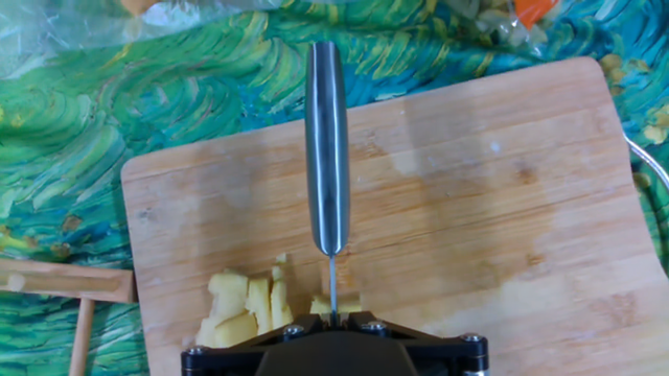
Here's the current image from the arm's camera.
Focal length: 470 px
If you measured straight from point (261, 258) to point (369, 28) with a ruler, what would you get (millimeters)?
approx 177 mm
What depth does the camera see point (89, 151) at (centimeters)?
The camera is 33.1 cm from point (89, 151).
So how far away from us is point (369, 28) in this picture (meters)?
Point (369, 28) sits about 0.335 m away.
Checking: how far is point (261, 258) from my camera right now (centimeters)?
30.3 cm or so.
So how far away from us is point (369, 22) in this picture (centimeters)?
Its depth is about 33.8 cm.
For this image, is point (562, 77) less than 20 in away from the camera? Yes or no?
yes
